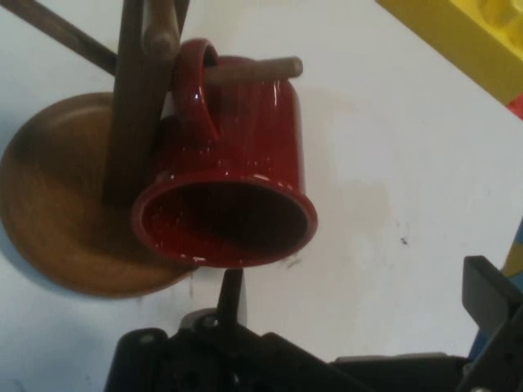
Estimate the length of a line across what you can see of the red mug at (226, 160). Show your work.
Physical size: about 7.7 cm
Opposite edges: (161, 142), (303, 183)
Size in the image = sqrt((303 - 161)^2 + (183 - 142)^2) = 148 px
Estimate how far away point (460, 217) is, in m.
0.45
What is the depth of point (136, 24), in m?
0.19
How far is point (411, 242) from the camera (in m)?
0.42
